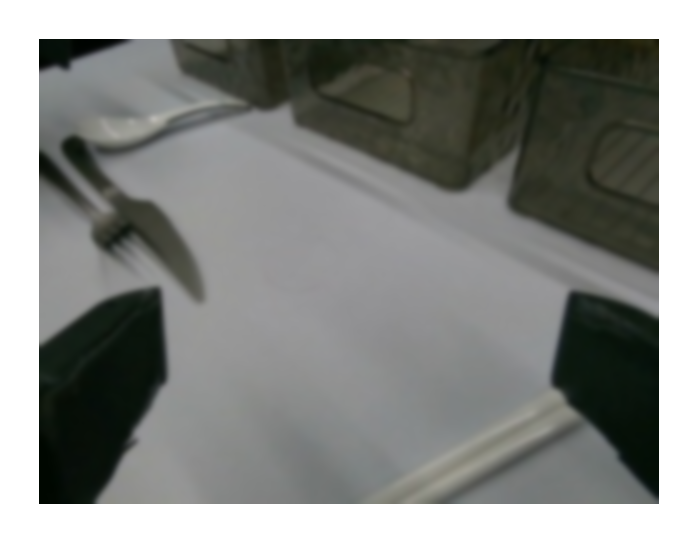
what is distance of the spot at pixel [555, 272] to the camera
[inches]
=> 7.9 inches.
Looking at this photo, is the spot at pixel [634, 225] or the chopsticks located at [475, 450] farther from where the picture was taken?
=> The spot at pixel [634, 225].
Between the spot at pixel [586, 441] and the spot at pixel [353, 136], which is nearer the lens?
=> The spot at pixel [586, 441].
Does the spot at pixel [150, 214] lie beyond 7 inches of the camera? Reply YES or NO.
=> YES.
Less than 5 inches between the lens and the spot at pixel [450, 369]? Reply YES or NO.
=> NO.
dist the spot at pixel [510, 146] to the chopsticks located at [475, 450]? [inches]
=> 7.5 inches.
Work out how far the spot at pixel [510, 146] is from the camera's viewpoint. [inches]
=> 10.5 inches.
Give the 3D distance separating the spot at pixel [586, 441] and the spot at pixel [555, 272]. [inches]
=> 3.1 inches.
